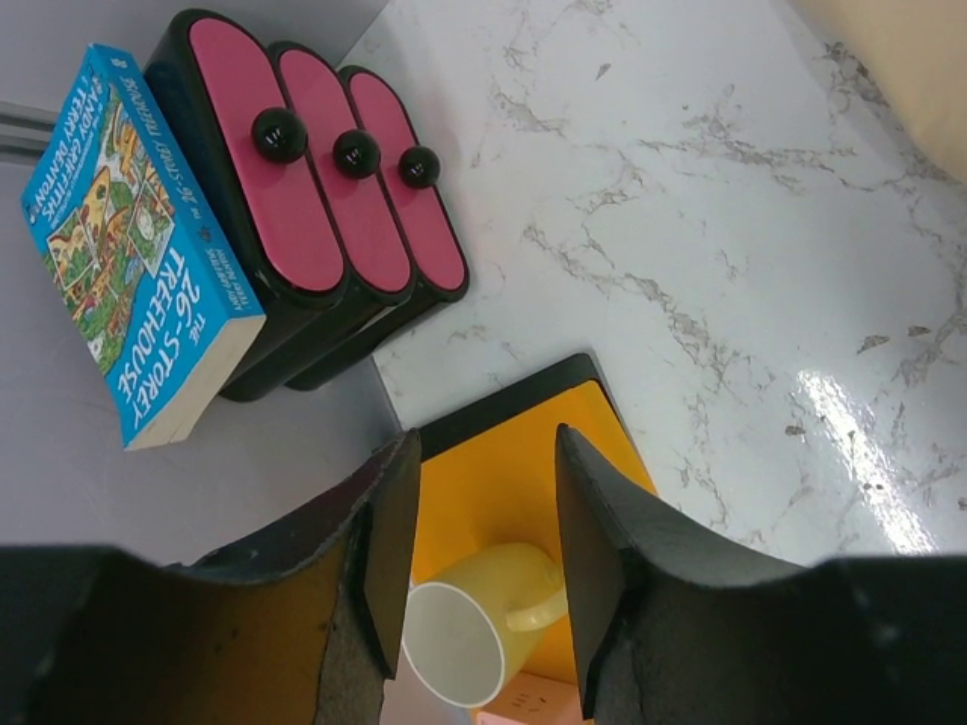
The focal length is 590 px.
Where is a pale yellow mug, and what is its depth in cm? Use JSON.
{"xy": [469, 627], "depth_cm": 40.7}
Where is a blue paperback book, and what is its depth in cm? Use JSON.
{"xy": [136, 257], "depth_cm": 32.7}
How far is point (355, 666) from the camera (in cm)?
7.8
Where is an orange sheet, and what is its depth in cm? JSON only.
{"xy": [514, 484], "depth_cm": 44.3}
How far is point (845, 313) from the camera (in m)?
0.313
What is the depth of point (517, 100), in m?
0.413
